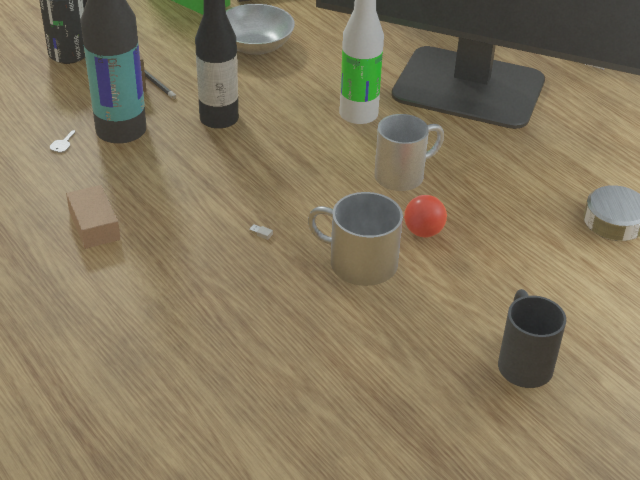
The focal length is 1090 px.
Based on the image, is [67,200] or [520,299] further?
[67,200]

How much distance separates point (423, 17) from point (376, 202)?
0.413 m

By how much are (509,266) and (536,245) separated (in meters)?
0.060

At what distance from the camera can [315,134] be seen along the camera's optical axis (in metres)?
1.631

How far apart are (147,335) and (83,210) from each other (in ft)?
0.726

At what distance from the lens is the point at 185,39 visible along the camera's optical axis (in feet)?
5.984

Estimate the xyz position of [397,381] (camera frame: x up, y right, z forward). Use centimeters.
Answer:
(-16.5, 9.1, 126.8)

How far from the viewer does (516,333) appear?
4.010 ft

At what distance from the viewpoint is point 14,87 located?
1704 millimetres

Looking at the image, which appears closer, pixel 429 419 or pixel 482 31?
pixel 429 419

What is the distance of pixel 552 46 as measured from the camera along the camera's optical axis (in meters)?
1.632

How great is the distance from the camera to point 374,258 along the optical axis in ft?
4.455

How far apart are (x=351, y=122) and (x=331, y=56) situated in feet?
0.622

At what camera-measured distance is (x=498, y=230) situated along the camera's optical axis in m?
1.476

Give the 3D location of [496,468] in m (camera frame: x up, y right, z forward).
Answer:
(-0.248, 0.192, 1.179)

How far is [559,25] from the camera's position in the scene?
160.6 cm

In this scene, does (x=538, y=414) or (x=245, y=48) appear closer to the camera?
(x=538, y=414)
